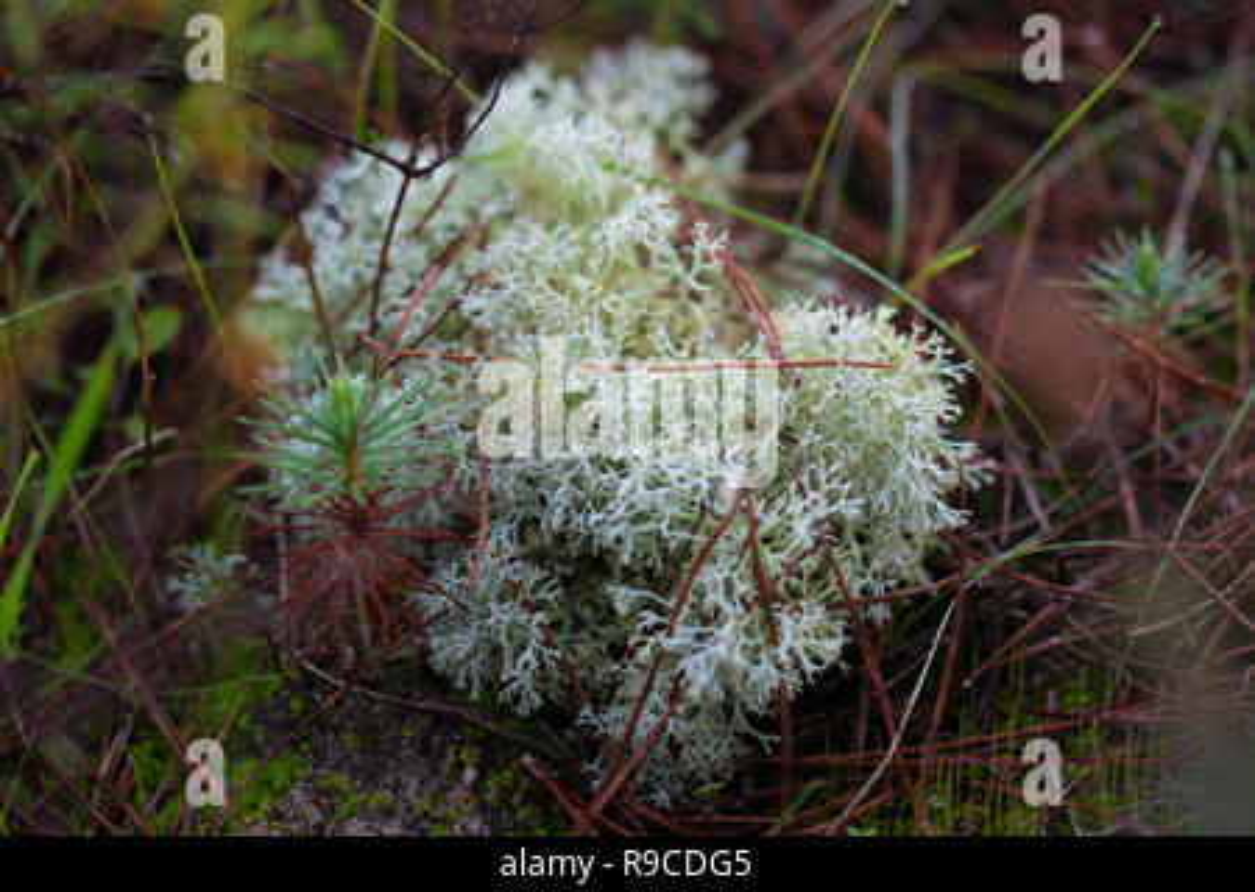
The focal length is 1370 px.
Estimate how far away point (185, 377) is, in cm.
38.7
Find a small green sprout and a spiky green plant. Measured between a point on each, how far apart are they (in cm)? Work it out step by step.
Small green sprout: at (1155, 282), depth ≈ 36.0 cm
Spiky green plant: at (344, 439), depth ≈ 27.5 cm
Gap in the image plane ≈ 20.1 cm
Depth gap = 36.0 - 27.5 = 8.5 cm
Distance = √(gap in the image plane² + depth gap²) = √(20.1² + 8.5²) = 21.8 cm
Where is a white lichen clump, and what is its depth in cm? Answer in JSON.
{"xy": [626, 508], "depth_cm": 29.6}
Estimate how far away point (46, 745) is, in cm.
31.8
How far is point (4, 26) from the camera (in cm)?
36.3
